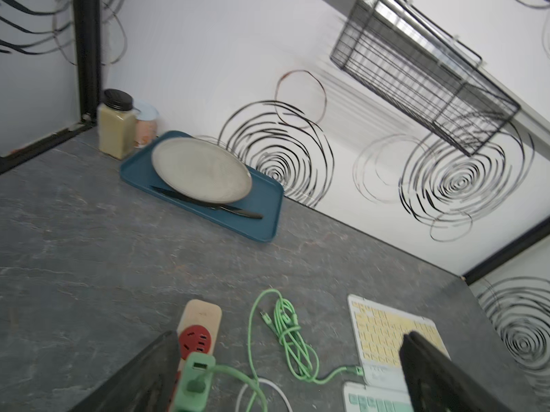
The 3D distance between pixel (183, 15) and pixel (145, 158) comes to 273 mm.
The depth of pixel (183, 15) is 467 mm.
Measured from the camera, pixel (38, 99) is 437 mm away.
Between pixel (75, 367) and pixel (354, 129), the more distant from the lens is pixel (354, 129).
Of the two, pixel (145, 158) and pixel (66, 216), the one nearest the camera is pixel (66, 216).
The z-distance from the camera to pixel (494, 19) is 396 mm.
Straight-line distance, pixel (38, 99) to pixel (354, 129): 620 mm.
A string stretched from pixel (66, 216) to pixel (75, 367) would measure 193 mm.
